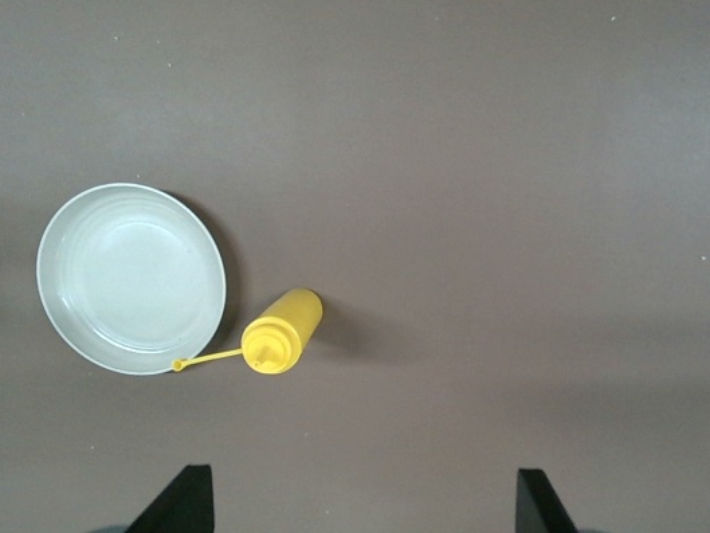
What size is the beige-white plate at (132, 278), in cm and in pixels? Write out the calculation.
Real span ≈ 19.3 cm
Edges: (87, 191), (173, 362)
Span in pixels = √((173 - 87)² + (362 - 191)²) = 191 px
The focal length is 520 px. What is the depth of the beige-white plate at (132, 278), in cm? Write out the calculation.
Depth = focal length × real span / span in pixels = 520 × 19.3 / 191 = 52.5 cm
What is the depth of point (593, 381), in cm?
54.6
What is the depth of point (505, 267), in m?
0.53
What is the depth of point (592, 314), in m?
0.53
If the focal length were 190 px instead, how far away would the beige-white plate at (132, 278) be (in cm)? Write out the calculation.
Depth = focal length × real span / span in pixels = 190 × 19.3 / 191 = 19.2 cm
